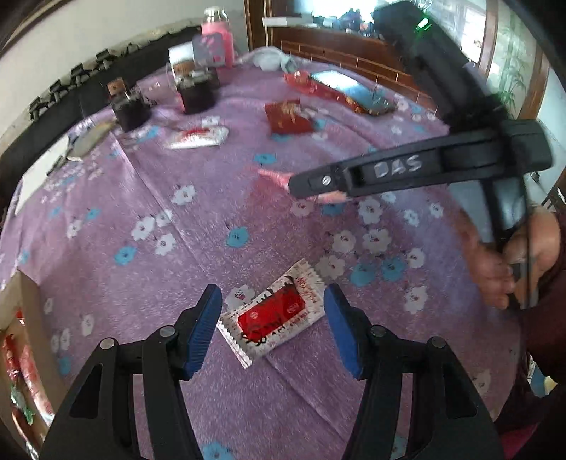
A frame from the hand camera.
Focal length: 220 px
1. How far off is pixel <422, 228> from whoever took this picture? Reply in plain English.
Maybe 0.167m.
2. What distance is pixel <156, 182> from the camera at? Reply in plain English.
0.207m, roughly.
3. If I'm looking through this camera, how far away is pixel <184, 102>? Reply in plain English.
0.274m from the camera.
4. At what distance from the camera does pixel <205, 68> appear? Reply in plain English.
That's 0.305m.
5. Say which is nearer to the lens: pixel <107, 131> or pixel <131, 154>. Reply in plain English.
Going with pixel <131, 154>.
